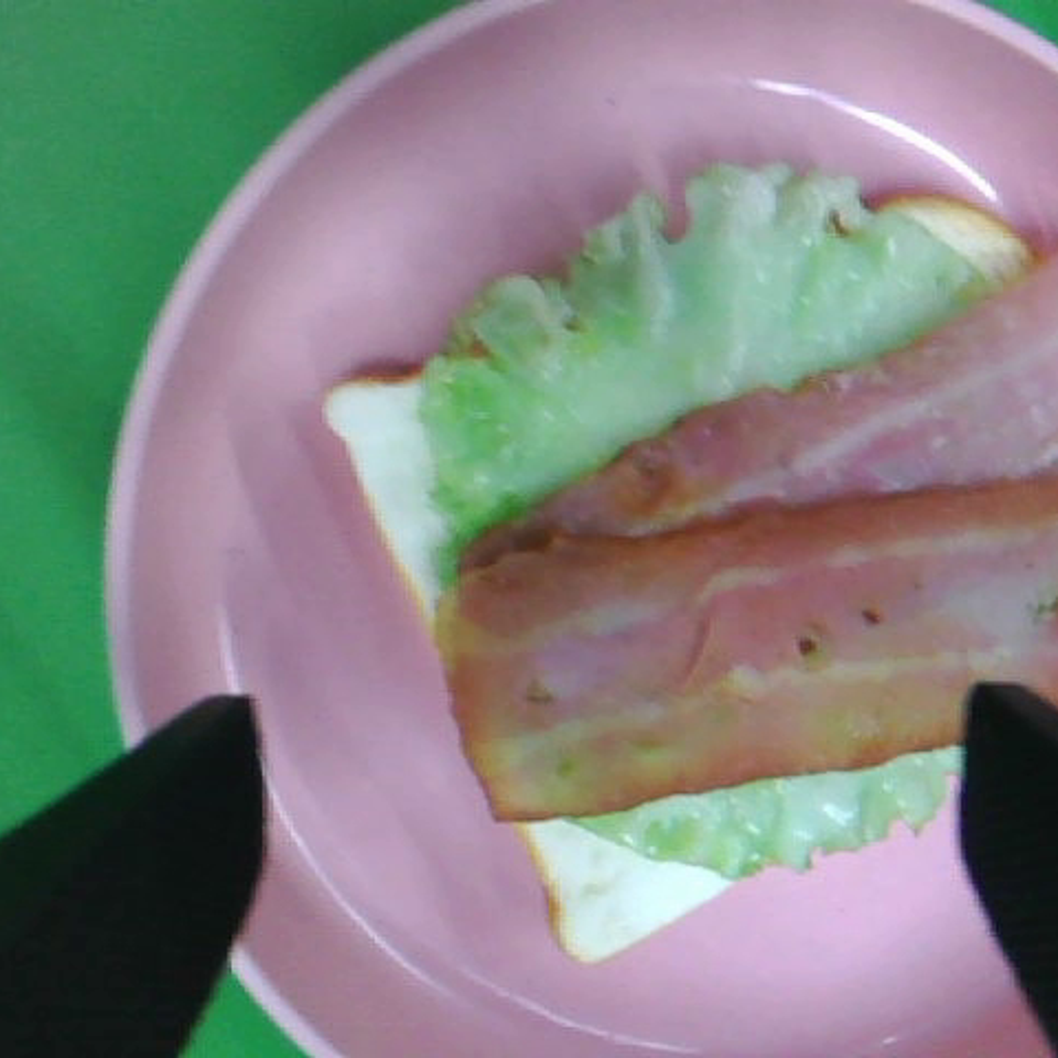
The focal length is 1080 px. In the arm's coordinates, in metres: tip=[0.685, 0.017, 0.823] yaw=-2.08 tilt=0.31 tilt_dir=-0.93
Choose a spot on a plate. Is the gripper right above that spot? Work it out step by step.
Plate: pixel (466, 155)
Spot straight below the gripper: (557, 645)
Error right in the picture ≈ -0.016 m
Error up in the picture ≈ 0.082 m
Picture right, in the arm's axes = (cos(yaw), sin(yaw)) = (cos(-2.08), sin(-2.08)) = (-0.487, -0.873)
Picture up, in the arm's axes = (-sin(yaw), cos(yaw)) = (0.873, -0.487)
Move = error right × picture right + error up × picture up = -0.016 × (-0.487, -0.873) + 0.082 × (0.873, -0.487) = (0.079, -0.026) m
New position = tip + move = (0.685, 0.017) + (0.079, -0.026) = (0.764, -0.009) m
Length of the move = √(0.079² + (-0.026)²) = 0.083 m
Lined up (within 0.02 m)? 0.083 ≥ 0.02, so no
